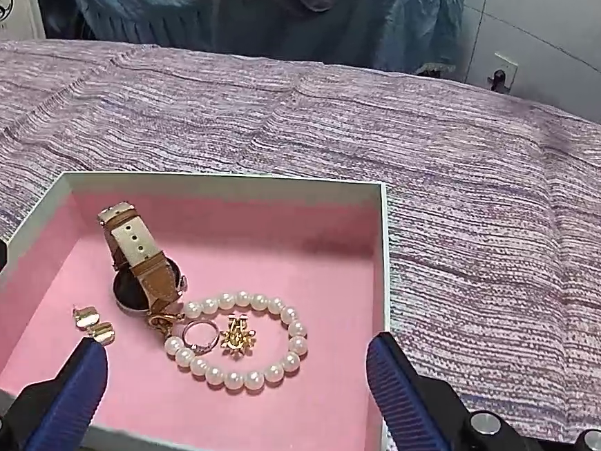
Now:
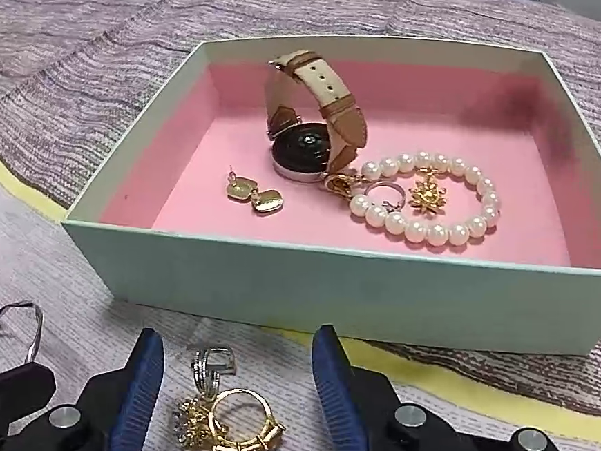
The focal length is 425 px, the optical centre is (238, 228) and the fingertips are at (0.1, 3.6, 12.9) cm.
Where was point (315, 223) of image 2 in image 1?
[137, 358]
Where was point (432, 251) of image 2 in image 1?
[228, 393]
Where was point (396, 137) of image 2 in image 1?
[230, 268]
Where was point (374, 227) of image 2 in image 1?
[182, 367]
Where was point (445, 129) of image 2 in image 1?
[281, 258]
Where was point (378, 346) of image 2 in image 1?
out of view
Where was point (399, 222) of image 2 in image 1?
[201, 366]
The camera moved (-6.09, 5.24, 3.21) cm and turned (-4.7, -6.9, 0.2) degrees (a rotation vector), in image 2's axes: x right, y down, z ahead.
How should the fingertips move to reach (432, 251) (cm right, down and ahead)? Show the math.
Same point in image 1: (228, 393)
Lens distortion: too large to triangulate
Depth by eye ≈ 16.2 cm
Right of the camera ≈ 8.0 cm
Down from the camera ≈ 1.0 cm
Offset = (right, down, depth) − fingertips = (8.0, 1.0, 16.2) − (0.1, 3.6, 12.9) = (7.9, -2.6, 3.3) cm
If I closed now, would that point be between the fingertips? no
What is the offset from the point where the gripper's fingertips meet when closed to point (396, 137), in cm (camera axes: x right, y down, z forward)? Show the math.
Same point in image 1: (230, 268)
Lens distortion: too large to triangulate
Depth by eye ≈ 21.3 cm
Right of the camera ≈ 8.5 cm
Down from the camera ≈ -4.8 cm
Offset = (right, down, depth) − fingertips = (8.5, -4.8, 21.3) − (0.1, 3.6, 12.9) = (8.4, -8.4, 8.4) cm
If I closed now, would that point be between the fingertips? no
